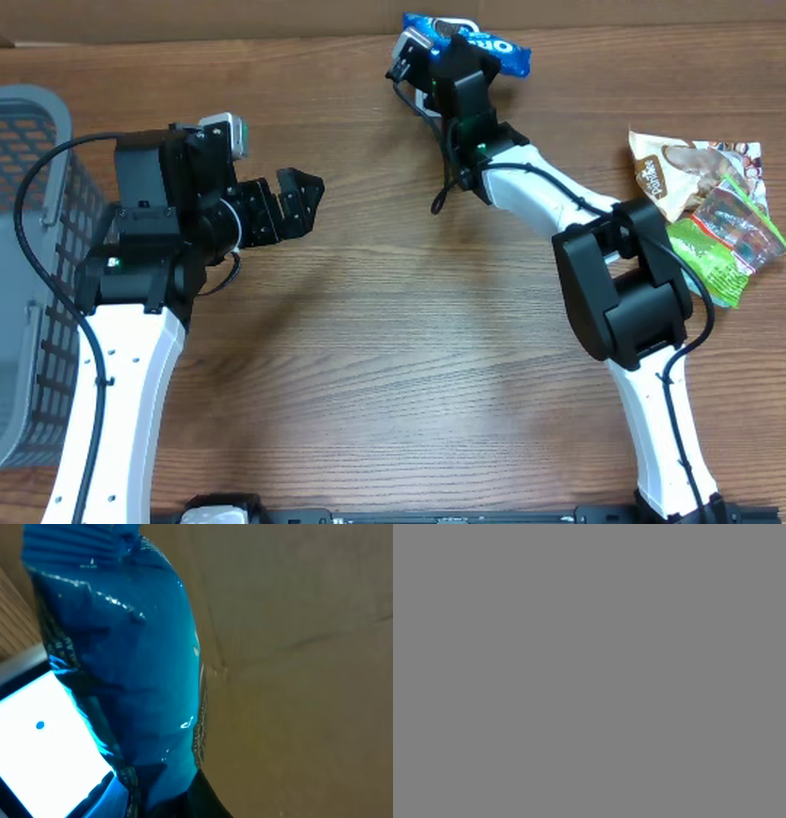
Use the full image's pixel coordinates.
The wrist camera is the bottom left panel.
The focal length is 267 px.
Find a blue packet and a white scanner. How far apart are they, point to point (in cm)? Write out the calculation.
Blue packet: pixel (133, 663), depth ≈ 5.7 cm
White scanner: pixel (23, 741), depth ≈ 11.4 cm
Difference across the image ≈ 6.2 cm
Depth difference = 11.4 − 5.7 = 5.7 cm
Straight-line distance = √(difference across the image² + depth difference²) = √(6.2² + 5.7²) = 8.4 cm
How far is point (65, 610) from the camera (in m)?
0.053
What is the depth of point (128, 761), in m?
0.064
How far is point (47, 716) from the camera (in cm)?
12.3
